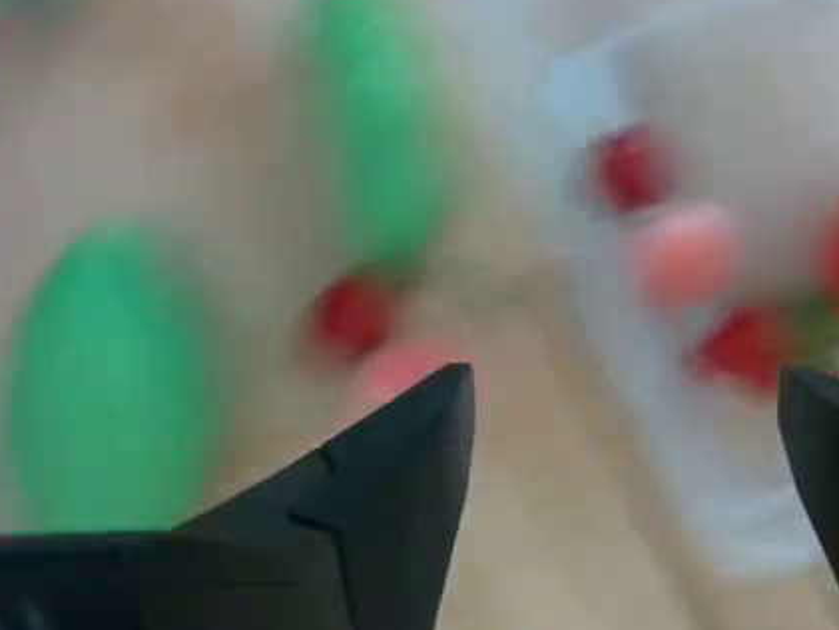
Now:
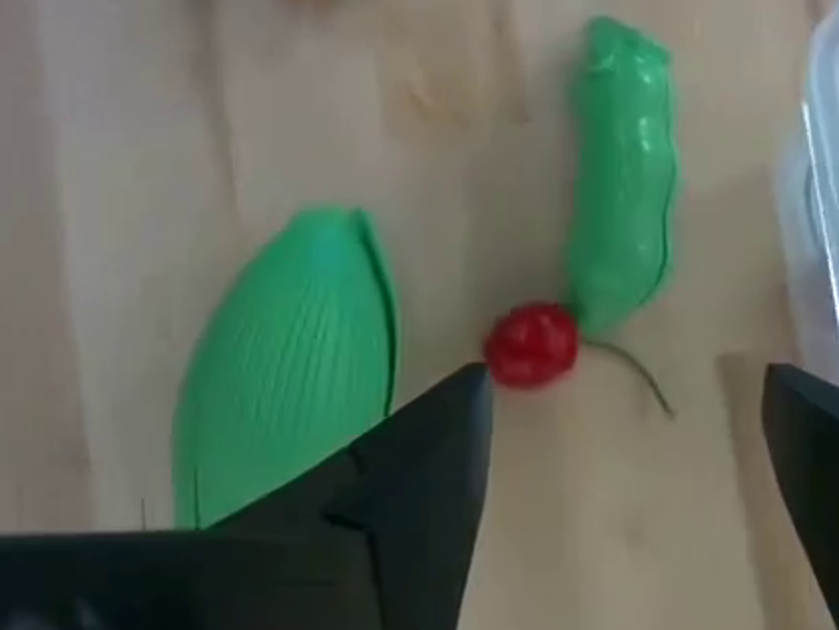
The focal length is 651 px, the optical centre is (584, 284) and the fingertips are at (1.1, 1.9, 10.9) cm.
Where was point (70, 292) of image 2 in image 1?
out of view
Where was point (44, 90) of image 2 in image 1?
out of view
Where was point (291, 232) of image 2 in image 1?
[64, 268]
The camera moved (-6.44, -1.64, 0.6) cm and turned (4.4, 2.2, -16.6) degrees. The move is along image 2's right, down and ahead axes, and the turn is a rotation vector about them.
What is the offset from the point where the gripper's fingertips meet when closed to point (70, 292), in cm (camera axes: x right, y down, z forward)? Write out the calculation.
Match in image 1: out of view, so can't triangulate
Estimated depth ≈ 17.3 cm
Right of the camera = (x − centre x) × depth / focal length = (70 − 584) × 17.3 / 651 = -13.7 cm
Down from the camera = (y − centre y) × depth / focal length = (292 − 284) × 17.3 / 651 = 0.2 cm
From the fingertips = (right, down, depth) − fingertips = (-13.7, 0.2, 17.3) − (1.1, 1.9, 10.9) = (-14.8, -1.7, 6.4) cm
Between the fingers? no
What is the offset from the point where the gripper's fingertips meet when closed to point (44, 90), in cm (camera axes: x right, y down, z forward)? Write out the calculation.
Match in image 1: out of view, so can't triangulate
Estimated depth ≈ 17.7 cm
Right of the camera ≈ -14.9 cm
Down from the camera ≈ -5.4 cm
From the fingertips = (right, down, depth) − fingertips = (-14.9, -5.4, 17.7) − (1.1, 1.9, 10.9) = (-16.0, -7.3, 6.8) cm
Between the fingers? no
